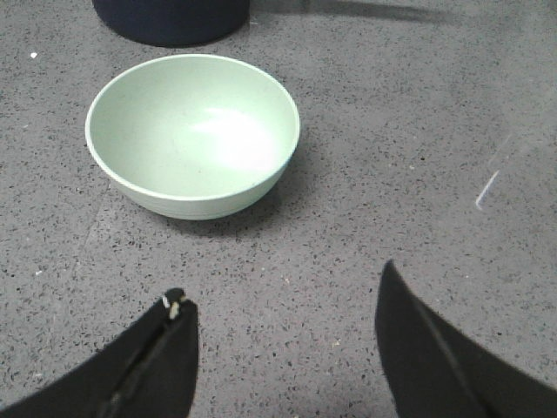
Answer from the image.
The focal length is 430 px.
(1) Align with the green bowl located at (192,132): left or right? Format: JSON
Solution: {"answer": "left"}
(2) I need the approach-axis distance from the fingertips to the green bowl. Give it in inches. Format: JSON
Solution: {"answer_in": 9.2}
